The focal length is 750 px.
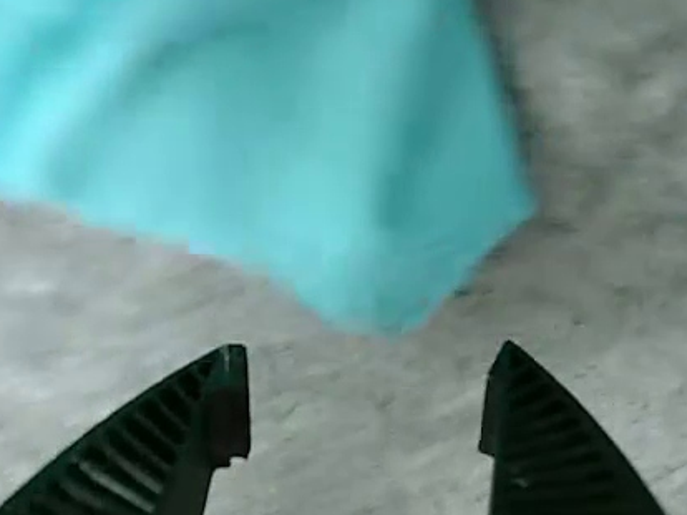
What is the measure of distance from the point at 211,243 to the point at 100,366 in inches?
1.70

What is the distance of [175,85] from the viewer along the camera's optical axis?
144mm

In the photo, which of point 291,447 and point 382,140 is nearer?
point 382,140

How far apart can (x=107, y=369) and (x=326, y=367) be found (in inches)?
2.04

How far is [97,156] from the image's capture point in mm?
149

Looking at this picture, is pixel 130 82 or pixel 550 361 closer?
pixel 130 82

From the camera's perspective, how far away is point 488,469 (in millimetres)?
198

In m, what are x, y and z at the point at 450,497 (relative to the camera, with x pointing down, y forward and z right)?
(0.063, 0.202, 0.028)

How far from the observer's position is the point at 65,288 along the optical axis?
6.42 inches

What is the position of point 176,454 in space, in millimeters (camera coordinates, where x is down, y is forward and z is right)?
(27, 102, -23)

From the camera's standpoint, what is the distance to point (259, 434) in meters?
0.188

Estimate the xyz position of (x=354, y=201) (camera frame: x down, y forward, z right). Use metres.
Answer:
(-0.012, 0.157, 0.002)

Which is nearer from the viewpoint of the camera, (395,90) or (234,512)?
(395,90)

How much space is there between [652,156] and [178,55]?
0.312 feet

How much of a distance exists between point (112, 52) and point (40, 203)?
0.120 ft

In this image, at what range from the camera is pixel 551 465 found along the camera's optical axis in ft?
0.330

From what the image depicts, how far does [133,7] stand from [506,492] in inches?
4.02

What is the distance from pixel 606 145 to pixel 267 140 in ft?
0.219

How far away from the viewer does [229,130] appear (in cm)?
15.0

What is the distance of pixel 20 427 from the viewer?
0.600 feet

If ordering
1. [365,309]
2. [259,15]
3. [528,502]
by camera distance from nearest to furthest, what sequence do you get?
[528,502] < [259,15] < [365,309]

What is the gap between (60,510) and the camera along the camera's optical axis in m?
0.090

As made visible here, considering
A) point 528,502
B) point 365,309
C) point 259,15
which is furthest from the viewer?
point 365,309
